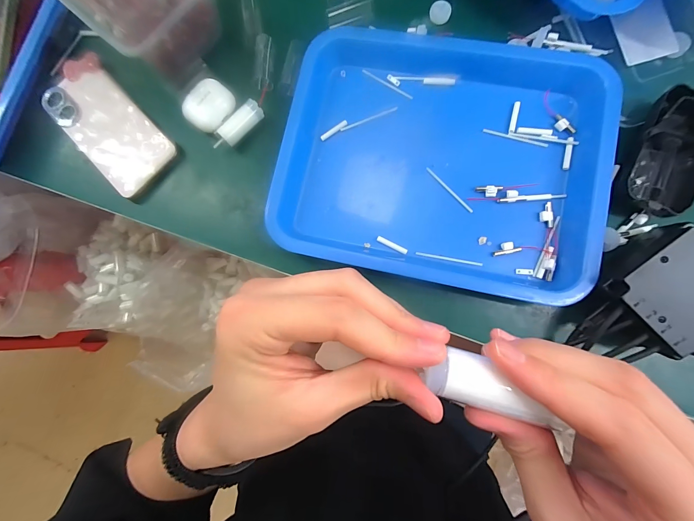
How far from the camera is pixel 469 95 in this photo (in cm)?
30.1

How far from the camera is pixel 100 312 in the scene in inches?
23.91

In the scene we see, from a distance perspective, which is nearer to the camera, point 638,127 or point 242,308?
point 242,308

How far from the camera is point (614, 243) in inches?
10.16

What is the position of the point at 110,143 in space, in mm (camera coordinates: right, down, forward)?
(-251, -124, 323)

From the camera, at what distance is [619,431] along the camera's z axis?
9.4cm

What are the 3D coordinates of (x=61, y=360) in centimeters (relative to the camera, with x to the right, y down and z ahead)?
(-99.2, 34.9, 105.5)

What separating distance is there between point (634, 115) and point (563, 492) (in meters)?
0.325

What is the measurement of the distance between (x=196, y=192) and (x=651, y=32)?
0.464 metres

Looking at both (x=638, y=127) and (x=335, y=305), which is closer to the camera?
(x=335, y=305)

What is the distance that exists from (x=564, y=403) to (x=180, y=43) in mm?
440

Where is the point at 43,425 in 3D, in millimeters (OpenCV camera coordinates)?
(-1071, 585, 1072)

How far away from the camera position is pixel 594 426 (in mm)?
97

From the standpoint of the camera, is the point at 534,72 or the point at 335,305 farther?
the point at 534,72

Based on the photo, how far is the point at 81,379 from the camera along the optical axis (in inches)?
43.95

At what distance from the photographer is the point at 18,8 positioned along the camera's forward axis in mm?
333

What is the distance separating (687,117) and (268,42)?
388 mm

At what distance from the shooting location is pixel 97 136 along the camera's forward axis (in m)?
0.328

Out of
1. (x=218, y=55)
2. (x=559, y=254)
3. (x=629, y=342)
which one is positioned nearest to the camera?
(x=629, y=342)

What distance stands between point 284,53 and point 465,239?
0.262 metres

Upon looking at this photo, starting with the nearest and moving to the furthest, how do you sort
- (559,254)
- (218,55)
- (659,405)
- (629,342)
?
1. (659,405)
2. (629,342)
3. (559,254)
4. (218,55)

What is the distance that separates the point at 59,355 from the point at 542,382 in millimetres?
1447

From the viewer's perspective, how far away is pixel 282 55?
31.3 cm
